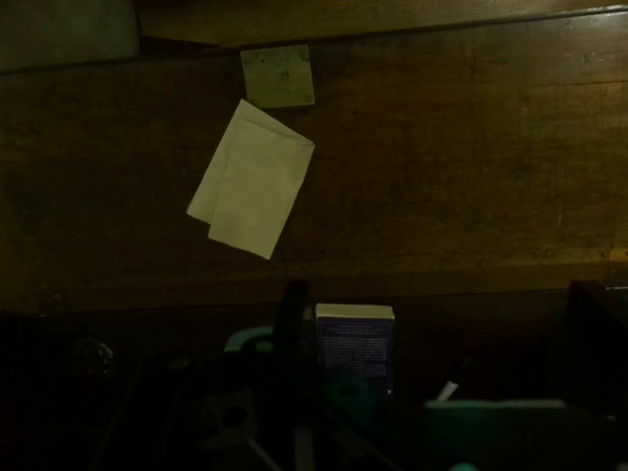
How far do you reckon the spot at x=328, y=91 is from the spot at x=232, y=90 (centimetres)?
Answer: Approximately 11.5 cm.
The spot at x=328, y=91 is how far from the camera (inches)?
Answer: Depth: 22.2 in.
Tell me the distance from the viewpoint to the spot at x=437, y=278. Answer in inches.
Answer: 24.9 in from the camera.
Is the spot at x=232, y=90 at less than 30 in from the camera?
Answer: yep
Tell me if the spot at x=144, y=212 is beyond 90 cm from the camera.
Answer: nope
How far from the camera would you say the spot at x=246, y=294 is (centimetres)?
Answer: That's 68.4 cm.
